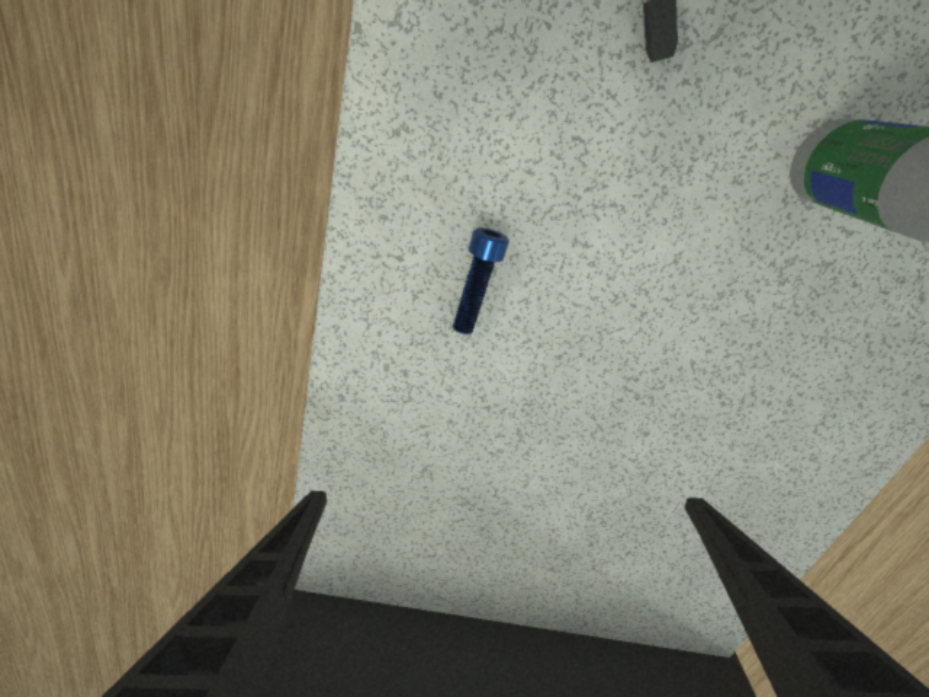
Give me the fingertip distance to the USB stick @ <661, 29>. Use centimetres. 27 cm
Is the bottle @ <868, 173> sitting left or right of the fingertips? right
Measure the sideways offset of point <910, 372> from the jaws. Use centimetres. right: 33 cm
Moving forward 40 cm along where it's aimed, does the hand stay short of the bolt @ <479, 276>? no
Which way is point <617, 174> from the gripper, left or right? right
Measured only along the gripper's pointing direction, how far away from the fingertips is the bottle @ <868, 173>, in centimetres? 15 cm
